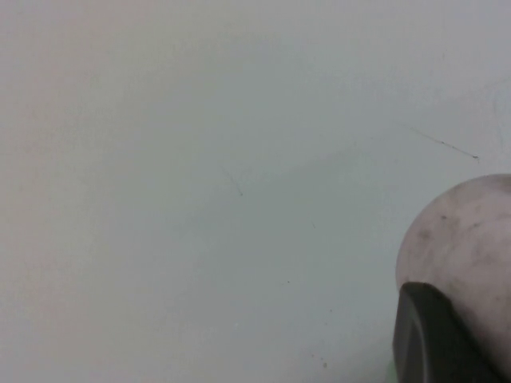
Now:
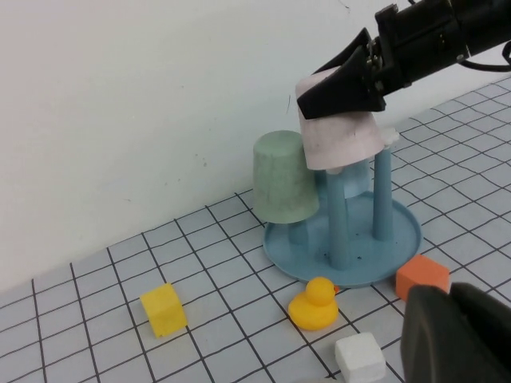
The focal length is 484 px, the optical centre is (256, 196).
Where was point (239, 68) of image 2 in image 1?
[353, 246]
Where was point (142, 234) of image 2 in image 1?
out of view
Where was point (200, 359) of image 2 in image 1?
out of view
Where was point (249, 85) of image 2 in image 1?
[367, 263]
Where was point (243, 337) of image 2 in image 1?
out of view
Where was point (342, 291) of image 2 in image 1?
out of view
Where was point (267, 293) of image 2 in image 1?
out of view
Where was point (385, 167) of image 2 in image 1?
out of view
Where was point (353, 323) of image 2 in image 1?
out of view
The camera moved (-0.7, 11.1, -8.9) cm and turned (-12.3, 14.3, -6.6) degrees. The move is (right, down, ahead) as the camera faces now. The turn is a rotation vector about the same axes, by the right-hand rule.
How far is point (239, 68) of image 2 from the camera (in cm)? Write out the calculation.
In image 1: (353, 246)
Lens distortion: small
Without the rotation = (353, 246) rotated by (12.3, -14.3, 6.6) degrees = (230, 145)
Shift in y = 145 - 68 = 77 px
Pixels from centre = 145 - 196 = -51 px
Depth = (focal length · move down - pixels from centre · move ahead) / shift = (484 · 11.1 - (-51) · (-8.9)) / 77 = (5372.4 - 453.9) / 77 = 4918.5 / 77 = 63.9 cm
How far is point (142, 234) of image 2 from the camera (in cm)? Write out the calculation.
In image 1: out of view, so can't triangulate
Estimated depth ≈ 67.8 cm
